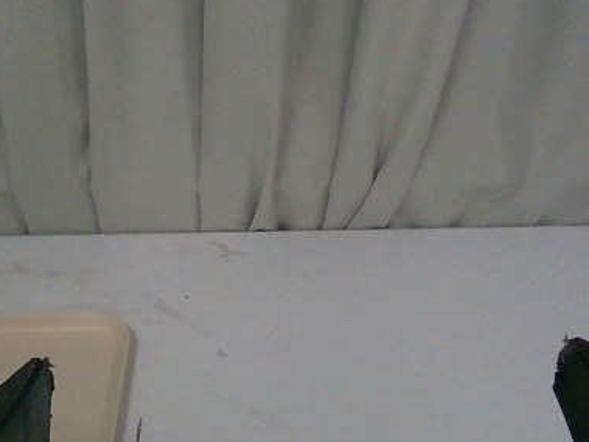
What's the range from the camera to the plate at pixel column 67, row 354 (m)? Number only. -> 0.46
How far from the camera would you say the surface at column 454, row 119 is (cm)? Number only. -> 57
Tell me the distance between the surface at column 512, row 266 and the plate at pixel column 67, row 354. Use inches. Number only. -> 16
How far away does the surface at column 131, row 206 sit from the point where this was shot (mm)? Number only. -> 589
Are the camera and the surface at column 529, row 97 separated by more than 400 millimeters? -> yes
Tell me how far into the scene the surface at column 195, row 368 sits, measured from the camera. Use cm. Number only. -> 46
